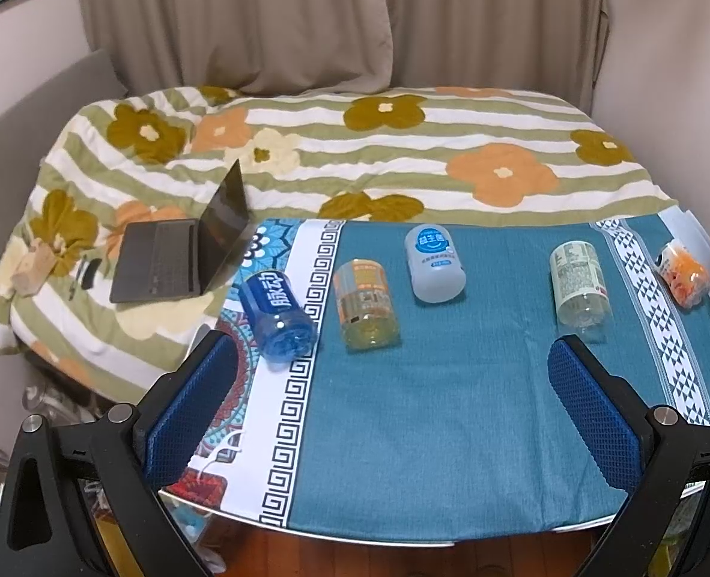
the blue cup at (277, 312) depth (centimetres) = 36.0
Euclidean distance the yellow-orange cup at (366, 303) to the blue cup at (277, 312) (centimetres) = 8.9
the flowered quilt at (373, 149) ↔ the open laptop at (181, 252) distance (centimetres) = 57.9
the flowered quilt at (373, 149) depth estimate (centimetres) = 97.3
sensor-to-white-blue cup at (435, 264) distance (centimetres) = 38.5
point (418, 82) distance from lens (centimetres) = 132.9
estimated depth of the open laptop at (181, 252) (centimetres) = 80.6
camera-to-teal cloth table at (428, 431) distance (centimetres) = 33.0
